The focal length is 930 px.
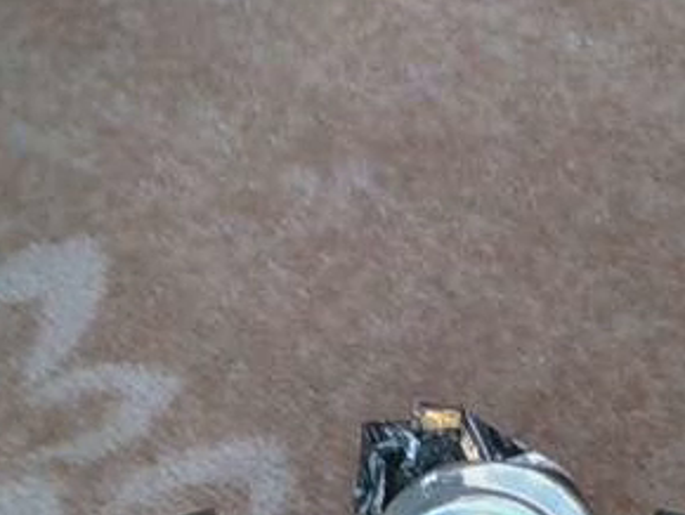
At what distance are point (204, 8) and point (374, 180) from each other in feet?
0.36

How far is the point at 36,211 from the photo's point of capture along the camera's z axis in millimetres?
325

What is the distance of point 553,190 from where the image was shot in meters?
0.33

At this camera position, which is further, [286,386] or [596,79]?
[596,79]

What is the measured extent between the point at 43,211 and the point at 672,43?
24.7 centimetres

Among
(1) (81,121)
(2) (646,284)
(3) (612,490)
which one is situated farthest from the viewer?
(1) (81,121)

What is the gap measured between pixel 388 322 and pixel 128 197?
4.03 inches

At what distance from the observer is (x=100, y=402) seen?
284mm

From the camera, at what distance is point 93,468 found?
27.2cm

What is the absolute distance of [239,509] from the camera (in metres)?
0.26

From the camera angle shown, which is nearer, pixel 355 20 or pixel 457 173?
pixel 457 173

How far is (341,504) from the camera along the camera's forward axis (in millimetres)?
264

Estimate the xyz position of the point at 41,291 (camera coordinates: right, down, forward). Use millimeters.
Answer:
(-98, 11, 307)

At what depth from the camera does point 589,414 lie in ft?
0.91

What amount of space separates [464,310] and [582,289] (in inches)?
1.59

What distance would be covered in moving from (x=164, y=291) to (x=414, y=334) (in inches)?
3.27

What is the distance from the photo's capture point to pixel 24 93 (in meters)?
0.35

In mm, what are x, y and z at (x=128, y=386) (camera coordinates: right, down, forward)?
(-66, 40, 287)

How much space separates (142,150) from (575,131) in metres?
0.16

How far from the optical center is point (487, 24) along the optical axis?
37.3cm

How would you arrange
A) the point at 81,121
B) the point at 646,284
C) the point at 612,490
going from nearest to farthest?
the point at 612,490
the point at 646,284
the point at 81,121

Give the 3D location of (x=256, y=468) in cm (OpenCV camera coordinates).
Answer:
(-2.5, 6.2, 27.1)
